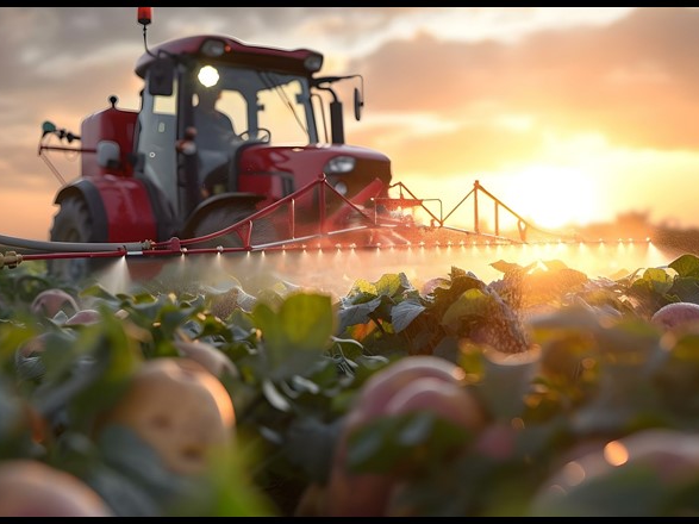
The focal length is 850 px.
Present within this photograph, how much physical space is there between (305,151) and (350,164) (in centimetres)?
54

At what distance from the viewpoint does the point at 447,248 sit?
706cm

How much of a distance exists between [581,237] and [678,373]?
8.46 meters

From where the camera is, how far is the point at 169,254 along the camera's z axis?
5554 mm

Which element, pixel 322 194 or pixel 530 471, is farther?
pixel 322 194

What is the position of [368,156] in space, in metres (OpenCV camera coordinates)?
(0.22, -1.23, 9.97)

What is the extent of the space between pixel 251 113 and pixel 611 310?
789cm

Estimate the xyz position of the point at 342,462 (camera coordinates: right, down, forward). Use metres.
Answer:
(-0.01, 0.23, 1.00)

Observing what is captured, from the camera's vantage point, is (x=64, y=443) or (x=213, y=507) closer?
(x=213, y=507)

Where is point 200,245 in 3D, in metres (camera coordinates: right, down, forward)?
(-1.50, -0.16, 8.58)

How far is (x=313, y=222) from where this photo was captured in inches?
374

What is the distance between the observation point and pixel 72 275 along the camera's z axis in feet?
35.1

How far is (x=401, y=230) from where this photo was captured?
9.09 meters

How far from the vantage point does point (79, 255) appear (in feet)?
15.0

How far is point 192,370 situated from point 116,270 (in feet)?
15.7

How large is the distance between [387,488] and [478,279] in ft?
4.83

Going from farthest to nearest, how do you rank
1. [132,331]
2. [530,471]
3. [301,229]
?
1. [301,229]
2. [132,331]
3. [530,471]

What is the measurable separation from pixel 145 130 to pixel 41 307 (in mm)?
6838

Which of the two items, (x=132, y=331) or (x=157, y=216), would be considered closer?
(x=132, y=331)

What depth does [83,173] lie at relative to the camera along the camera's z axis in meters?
12.8

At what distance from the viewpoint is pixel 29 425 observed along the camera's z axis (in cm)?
92

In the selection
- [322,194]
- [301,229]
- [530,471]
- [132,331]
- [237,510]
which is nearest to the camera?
[237,510]

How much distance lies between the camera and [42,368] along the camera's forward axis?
1.56 m
